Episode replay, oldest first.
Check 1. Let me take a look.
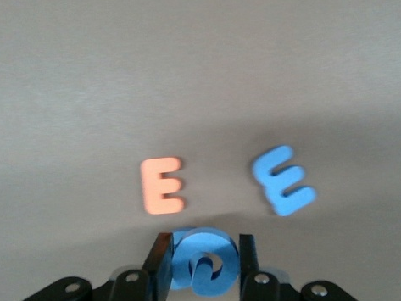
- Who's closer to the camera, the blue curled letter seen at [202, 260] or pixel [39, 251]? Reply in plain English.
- The blue curled letter seen at [202, 260].
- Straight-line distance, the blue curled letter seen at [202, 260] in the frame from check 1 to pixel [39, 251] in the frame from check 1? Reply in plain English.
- About 108 millimetres, straight-line.
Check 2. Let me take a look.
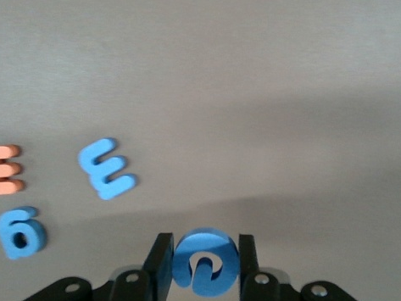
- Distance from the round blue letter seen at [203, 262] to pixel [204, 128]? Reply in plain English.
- The distance is about 92 millimetres.
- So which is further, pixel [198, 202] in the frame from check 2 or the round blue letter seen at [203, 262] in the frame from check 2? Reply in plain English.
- Pixel [198, 202] in the frame from check 2 is more distant.
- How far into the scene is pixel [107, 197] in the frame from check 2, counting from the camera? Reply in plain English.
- 222 millimetres.
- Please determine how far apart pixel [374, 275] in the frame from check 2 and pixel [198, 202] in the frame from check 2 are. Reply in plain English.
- It's about 141 millimetres.
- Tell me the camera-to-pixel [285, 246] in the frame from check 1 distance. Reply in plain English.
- Roughly 197 millimetres from the viewpoint.
